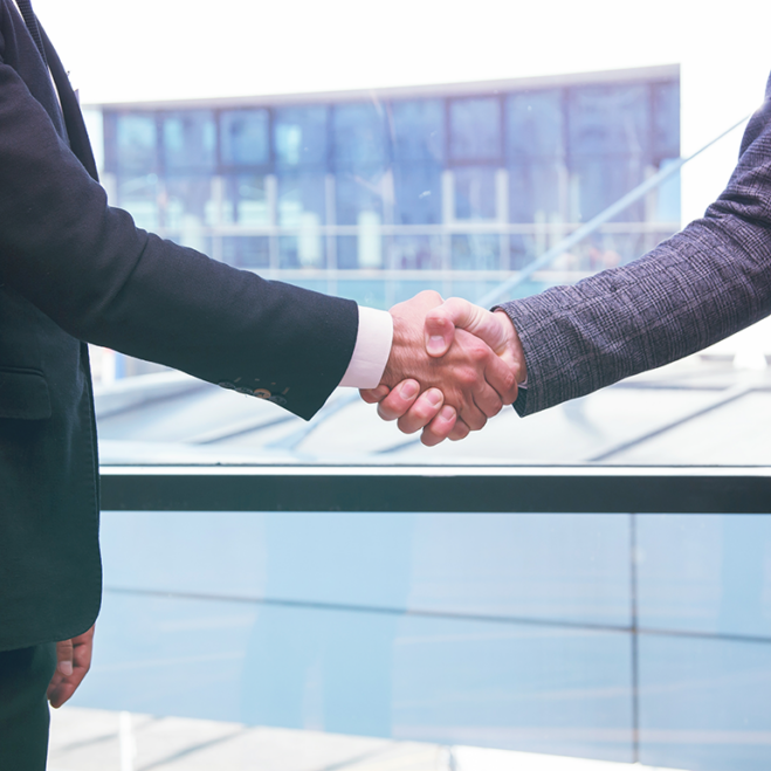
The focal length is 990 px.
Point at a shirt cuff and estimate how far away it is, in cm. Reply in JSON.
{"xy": [370, 349], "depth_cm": 91.0}
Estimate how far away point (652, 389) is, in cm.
134.8
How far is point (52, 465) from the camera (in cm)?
74.8
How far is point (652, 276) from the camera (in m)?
0.876
